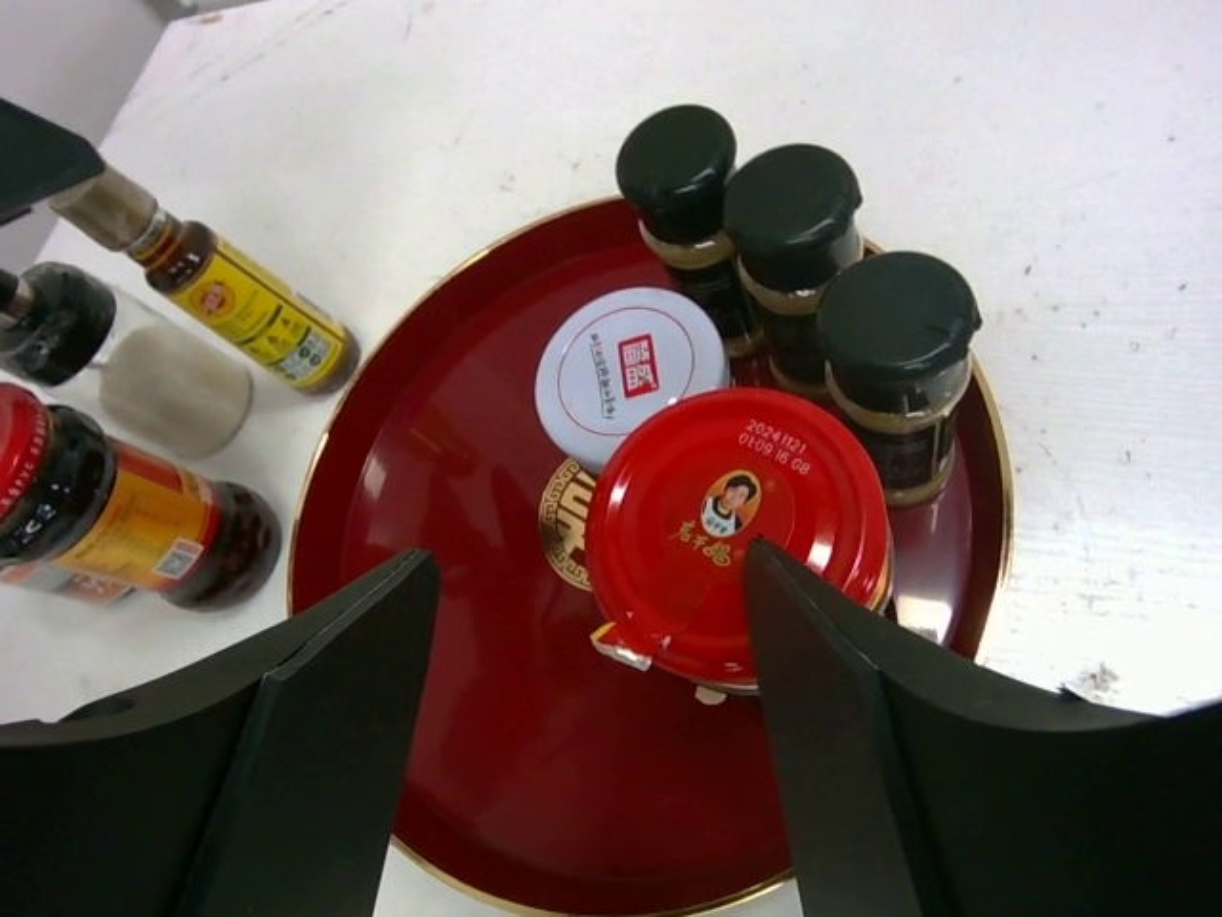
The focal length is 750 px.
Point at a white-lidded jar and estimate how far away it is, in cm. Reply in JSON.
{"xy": [631, 363], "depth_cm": 23.1}
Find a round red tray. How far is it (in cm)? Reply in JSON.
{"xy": [478, 765], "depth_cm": 30.2}
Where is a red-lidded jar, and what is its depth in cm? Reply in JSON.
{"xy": [736, 532], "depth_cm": 15.8}
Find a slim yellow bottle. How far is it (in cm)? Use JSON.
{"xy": [239, 297], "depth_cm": 34.6}
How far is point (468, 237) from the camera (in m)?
0.421
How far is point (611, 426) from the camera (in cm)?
22.5
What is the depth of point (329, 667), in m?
0.094
